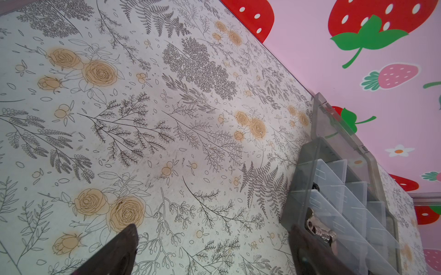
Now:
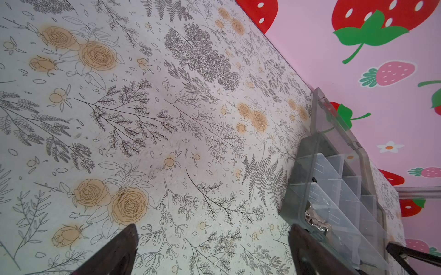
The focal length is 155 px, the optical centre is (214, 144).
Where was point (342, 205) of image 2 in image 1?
[347, 213]
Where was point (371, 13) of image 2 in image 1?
[367, 18]
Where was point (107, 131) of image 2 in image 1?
[107, 143]
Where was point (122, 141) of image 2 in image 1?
[121, 151]
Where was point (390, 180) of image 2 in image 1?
[403, 185]
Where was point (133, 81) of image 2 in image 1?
[132, 95]
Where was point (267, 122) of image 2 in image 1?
[266, 129]
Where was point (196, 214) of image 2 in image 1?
[193, 222]
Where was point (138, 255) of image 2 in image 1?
[135, 263]
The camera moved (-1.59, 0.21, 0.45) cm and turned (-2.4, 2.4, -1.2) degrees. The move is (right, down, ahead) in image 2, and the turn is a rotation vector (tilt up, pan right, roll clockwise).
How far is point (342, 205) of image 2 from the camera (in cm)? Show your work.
Match in image 1: (347, 213)
Lens distortion: small
With the camera's turn undone = (347, 213) rotated by (2.4, -2.4, 1.2) degrees = (333, 206)
Shift in x = 333 − 342 = -9 px, too small to triangulate
Depth by eye ≈ 34.6 cm
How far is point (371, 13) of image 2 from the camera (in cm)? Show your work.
Match in image 1: (367, 18)
Lens distortion: small, but non-square pixels can throw off triangulation
Depth by eye ≈ 33.8 cm
